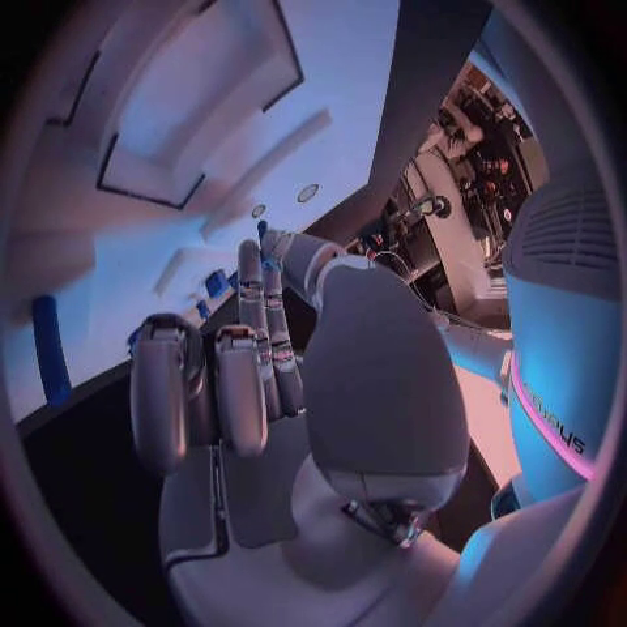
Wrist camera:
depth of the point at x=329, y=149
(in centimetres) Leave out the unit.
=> 11.4
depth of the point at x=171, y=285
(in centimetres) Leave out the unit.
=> 13.3
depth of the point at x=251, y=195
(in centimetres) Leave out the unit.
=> 10.7
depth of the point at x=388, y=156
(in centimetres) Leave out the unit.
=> 17.8
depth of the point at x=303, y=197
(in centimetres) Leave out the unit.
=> 15.7
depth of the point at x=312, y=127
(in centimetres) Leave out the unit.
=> 8.6
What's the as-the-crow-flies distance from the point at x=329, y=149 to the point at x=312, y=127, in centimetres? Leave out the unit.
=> 3.3
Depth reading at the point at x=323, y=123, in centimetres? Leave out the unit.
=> 8.7
